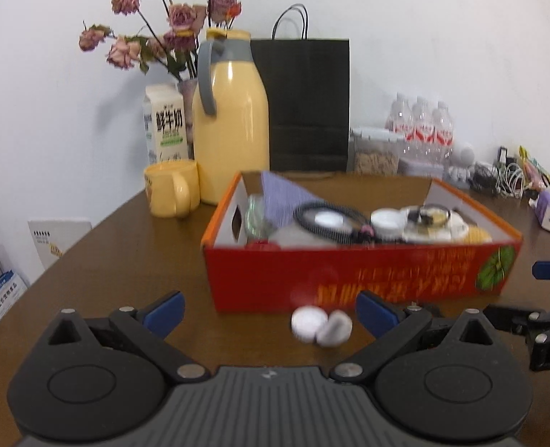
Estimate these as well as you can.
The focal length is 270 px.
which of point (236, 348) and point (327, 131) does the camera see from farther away point (327, 131)
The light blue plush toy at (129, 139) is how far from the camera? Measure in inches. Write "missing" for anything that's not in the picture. missing
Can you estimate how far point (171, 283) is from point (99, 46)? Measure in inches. 30.8
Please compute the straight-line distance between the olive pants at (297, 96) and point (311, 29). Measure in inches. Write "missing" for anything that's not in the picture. missing
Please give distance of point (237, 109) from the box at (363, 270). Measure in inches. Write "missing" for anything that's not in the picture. 13.0
